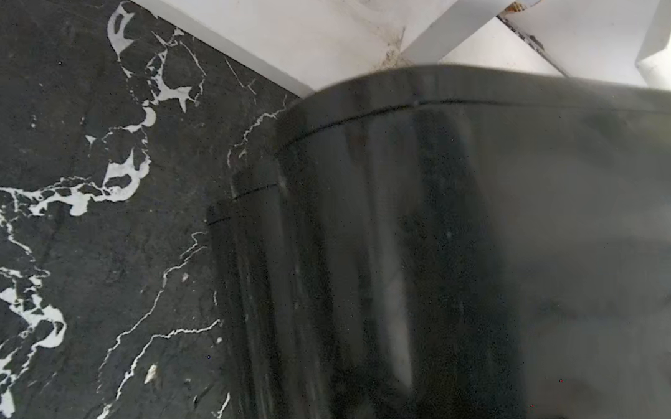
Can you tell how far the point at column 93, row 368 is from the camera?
21.5 centimeters

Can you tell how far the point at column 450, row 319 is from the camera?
8.0 centimeters

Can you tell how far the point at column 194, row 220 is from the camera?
24.2 centimeters

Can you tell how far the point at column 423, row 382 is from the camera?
8.0 centimeters

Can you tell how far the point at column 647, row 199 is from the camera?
10.6 centimeters

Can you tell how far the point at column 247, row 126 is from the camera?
26.1 centimeters

